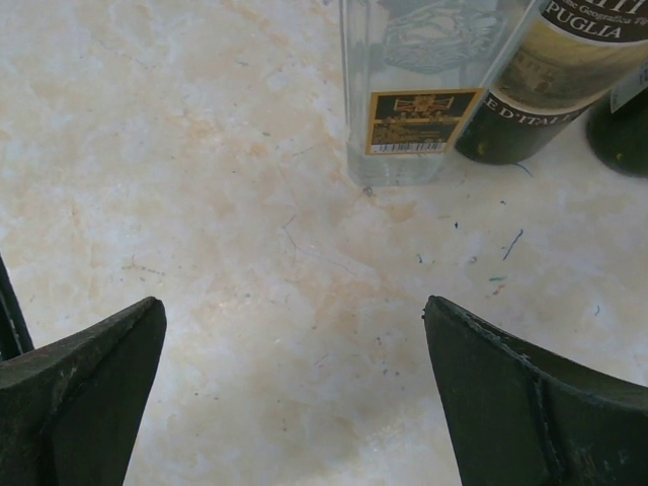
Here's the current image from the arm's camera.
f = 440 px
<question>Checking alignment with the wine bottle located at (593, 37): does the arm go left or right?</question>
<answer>right</answer>
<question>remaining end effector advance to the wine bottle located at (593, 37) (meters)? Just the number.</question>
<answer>0.080</answer>
